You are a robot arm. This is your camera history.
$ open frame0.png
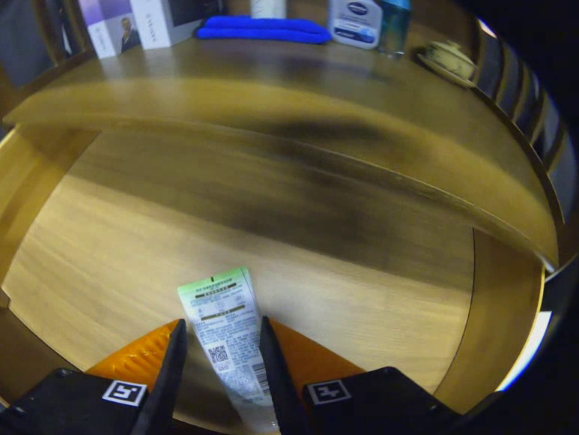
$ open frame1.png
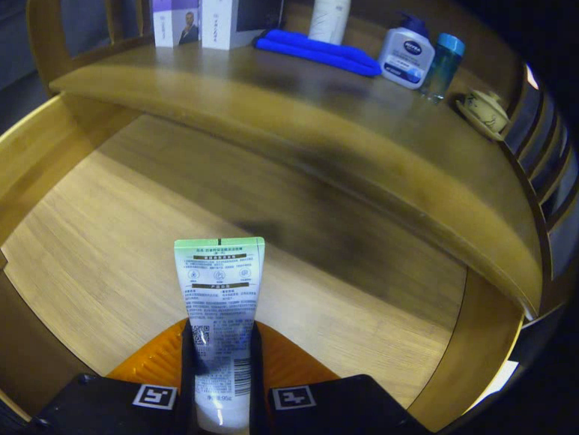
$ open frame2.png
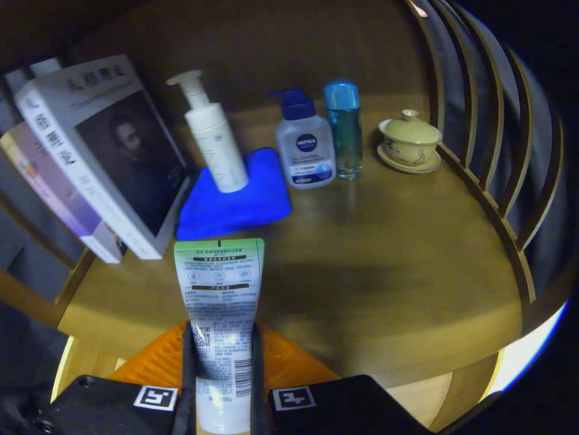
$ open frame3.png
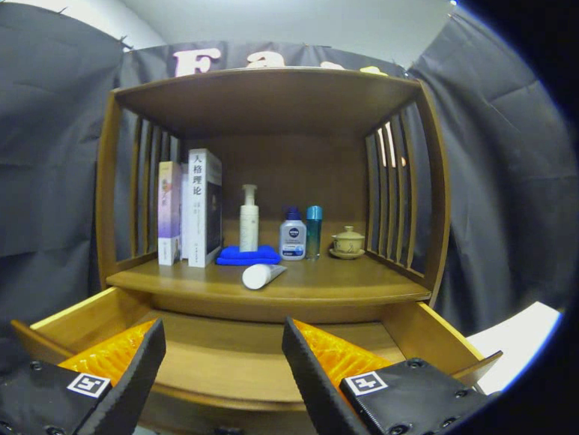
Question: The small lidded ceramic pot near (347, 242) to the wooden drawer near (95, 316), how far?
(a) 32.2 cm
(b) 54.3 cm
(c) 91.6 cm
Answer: (b) 54.3 cm

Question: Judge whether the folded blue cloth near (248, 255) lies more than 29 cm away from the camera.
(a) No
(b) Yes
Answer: (b) Yes

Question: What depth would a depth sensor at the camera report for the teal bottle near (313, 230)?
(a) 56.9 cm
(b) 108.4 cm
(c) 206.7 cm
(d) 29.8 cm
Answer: (a) 56.9 cm

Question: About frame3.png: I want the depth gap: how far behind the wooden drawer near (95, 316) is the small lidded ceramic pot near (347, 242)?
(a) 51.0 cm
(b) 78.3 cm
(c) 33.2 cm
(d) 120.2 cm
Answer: (c) 33.2 cm

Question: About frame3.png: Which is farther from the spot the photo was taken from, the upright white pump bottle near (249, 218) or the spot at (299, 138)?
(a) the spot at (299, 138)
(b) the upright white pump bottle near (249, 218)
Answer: (a) the spot at (299, 138)

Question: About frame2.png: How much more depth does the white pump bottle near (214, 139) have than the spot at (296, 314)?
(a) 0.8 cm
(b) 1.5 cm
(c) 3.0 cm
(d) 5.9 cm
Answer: (d) 5.9 cm

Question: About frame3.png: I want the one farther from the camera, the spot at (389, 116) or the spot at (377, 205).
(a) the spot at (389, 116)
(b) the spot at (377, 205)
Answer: (b) the spot at (377, 205)

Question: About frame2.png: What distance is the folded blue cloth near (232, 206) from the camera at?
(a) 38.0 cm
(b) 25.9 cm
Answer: (b) 25.9 cm

